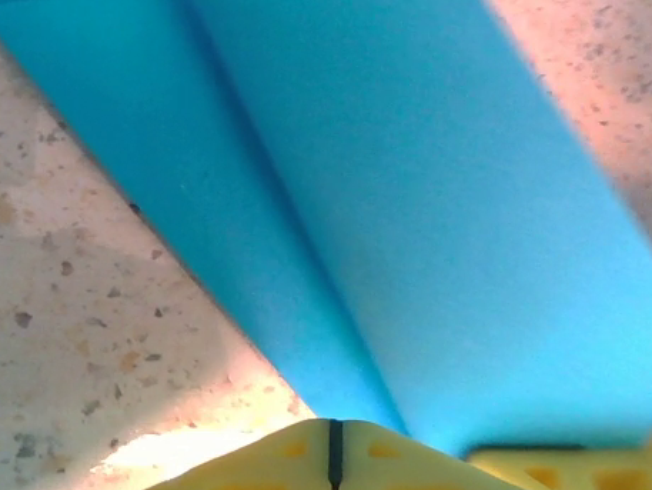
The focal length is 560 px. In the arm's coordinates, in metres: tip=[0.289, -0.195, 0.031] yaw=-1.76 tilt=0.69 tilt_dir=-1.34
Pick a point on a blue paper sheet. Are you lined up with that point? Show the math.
Blue paper sheet: pixel (365, 175)
Spot straight below the gripper: (266, 396)
Offset right in the image ≈ 0.010 m
Offset up in the image ≈ 0.045 m
Image right, in the arm's axes = (cos(yaw), sin(yaw)) = (cos(-1.76), sin(-1.76)) = (-0.188, -0.982)
Image up, in the arm's axes = (-sin(yaw), cos(yaw)) = (0.982, -0.188)
Move = offset right * image right + offset up * image up = 0.010 * (-0.188, -0.982) + 0.045 * (0.982, -0.188) = (0.042, -0.018) m
Target = tip + move = (0.289, -0.195) + (0.042, -0.018) = (0.331, -0.213) m
Length of the move = sqrt(0.042^2 + (-0.018)^2) = 0.046 m
Lined up (within 0.02 m)? 0.046 >= 0.02, so no
